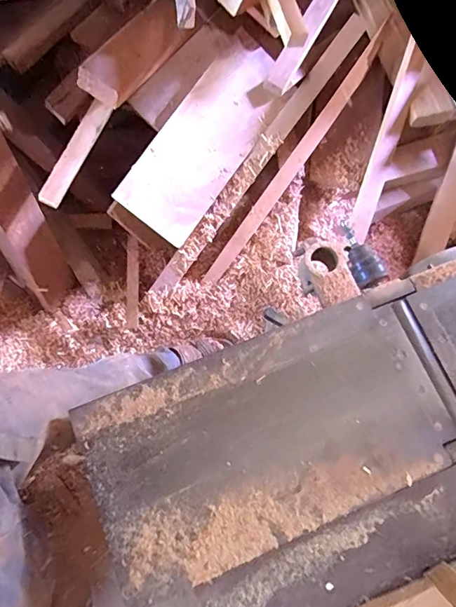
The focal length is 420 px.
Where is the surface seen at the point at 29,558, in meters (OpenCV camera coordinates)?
(-0.488, 0.628, 1.034)

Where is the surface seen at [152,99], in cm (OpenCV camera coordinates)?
(-19.2, -51.8, 107.1)

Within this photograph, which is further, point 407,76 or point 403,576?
point 407,76

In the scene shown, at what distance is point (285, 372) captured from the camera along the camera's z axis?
1.977ft

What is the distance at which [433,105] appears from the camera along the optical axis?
113.5 centimetres

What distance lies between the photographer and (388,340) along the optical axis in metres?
0.619

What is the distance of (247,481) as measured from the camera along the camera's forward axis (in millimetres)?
560

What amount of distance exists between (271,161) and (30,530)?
1161mm

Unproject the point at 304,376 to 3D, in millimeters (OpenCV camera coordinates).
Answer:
(109, 104, 600)

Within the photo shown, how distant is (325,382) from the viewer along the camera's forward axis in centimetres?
59.6

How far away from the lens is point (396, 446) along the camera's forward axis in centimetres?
57.8

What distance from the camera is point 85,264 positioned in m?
1.253

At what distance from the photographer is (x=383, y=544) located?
539 millimetres

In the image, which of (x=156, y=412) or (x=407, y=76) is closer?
(x=156, y=412)

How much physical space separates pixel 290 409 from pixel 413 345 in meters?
0.209

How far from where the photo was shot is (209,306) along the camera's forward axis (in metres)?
1.198

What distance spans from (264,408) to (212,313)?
0.629 metres

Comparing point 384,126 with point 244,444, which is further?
point 384,126

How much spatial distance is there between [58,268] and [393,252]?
1.052 metres

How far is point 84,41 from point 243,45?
0.424 m

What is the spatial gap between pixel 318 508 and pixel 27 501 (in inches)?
34.86

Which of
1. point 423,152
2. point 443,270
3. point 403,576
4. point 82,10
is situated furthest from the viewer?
point 423,152

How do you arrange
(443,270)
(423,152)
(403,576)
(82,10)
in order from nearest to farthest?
(403,576) < (443,270) < (82,10) < (423,152)
